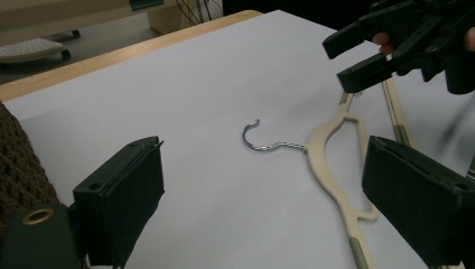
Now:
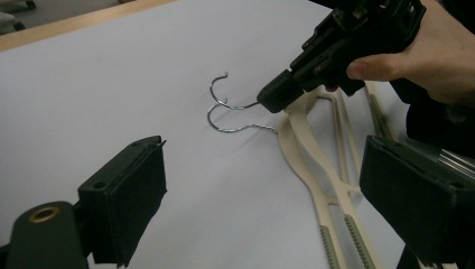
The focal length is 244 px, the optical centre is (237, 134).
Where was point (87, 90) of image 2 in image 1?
[138, 111]
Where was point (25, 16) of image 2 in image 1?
[70, 43]
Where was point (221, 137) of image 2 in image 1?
[253, 154]
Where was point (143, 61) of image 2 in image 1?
[184, 86]
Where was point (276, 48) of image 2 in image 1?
[302, 74]
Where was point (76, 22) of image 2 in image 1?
[125, 52]
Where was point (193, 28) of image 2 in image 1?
[226, 56]
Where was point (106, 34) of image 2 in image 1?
[152, 62]
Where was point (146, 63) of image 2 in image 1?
[186, 88]
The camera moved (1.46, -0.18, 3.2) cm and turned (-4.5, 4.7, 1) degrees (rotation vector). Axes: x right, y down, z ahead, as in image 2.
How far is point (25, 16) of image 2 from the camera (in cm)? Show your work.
Match in image 1: (70, 43)
Lens distortion: small
With the camera's turn undone = (70, 43) rotated by (4.5, -4.7, -1) degrees = (30, 17)
Disparity in x = 30 − 25 = 5 px, too small to triangulate
Estimated depth ≈ 157.2 cm
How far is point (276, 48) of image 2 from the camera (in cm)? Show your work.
Match in image 1: (302, 74)
Lens distortion: small
With the camera's turn undone = (302, 74) rotated by (4.5, -4.7, -1) degrees = (281, 54)
Disparity in y = 54 − 48 = 6 px, too small to triangulate
Estimated depth ≈ 38.7 cm
